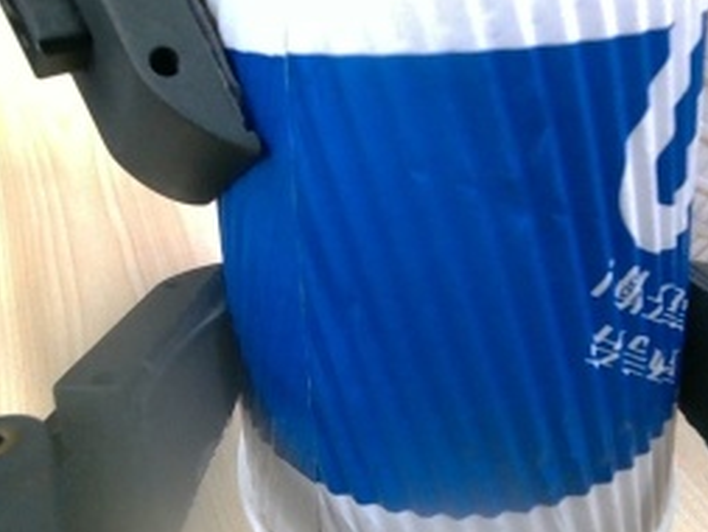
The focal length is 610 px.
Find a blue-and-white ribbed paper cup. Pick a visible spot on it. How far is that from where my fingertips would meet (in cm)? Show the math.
Where the fingertips would meet: at (446, 297), depth ≈ 11.2 cm
Blue-and-white ribbed paper cup: at (468, 60), depth ≈ 5.3 cm
Ahead = object depth - fingertip depth = 5.3 - 11.2 = -5.9 cm
Right of the fingertips ≈ -0.3 cm
Down from the fingertips ≈ -2.4 cm
Total distance = √(ahead² + right² + down²) = √((-5.9)² + (-0.3)² + (-2.4)²) = 6.4 cm
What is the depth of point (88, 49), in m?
0.06
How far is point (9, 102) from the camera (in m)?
0.31
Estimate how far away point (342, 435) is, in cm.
6.7
